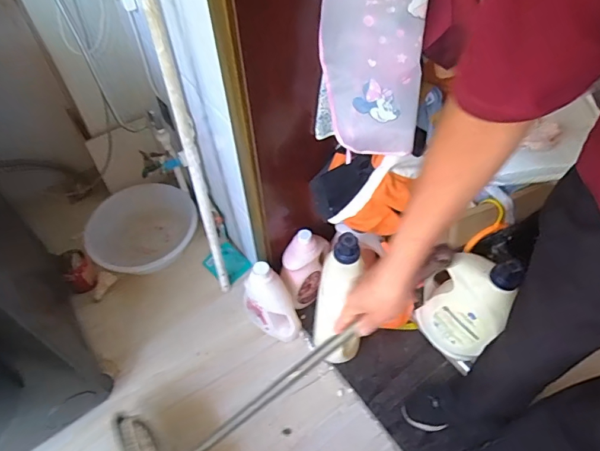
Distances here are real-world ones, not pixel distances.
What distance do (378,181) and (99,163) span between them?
3.052 feet

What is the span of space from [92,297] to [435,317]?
98.6 cm

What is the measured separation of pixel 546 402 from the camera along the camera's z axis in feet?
2.635

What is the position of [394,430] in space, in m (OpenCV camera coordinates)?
(0.229, 0.496, 1.066)

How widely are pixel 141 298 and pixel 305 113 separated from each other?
2.527 ft

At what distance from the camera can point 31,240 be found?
1373mm

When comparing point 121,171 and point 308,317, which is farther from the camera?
point 121,171

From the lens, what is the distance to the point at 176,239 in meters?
1.429

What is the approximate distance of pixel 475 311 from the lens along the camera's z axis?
100.9 centimetres

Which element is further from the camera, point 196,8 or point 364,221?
point 364,221

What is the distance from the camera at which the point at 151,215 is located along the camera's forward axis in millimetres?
1468

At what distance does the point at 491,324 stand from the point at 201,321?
77.0cm

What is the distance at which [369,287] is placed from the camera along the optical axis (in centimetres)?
50.0

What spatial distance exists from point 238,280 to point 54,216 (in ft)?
2.203

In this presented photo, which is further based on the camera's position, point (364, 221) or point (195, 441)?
point (195, 441)

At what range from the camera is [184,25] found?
2.933 ft

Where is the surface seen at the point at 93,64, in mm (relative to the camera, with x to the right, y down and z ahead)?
(-508, -395, 1082)

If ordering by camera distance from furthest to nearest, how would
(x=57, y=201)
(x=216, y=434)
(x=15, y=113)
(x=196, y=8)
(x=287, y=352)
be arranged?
(x=57, y=201) > (x=15, y=113) > (x=287, y=352) > (x=216, y=434) > (x=196, y=8)

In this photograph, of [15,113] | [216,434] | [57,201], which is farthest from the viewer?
[57,201]

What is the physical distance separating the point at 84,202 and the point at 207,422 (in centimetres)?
90.6

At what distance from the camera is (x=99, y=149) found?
1.362 metres

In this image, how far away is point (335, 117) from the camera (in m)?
0.849

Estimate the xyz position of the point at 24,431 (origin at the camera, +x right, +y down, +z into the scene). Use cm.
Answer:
(-60.5, 45.1, 96.5)
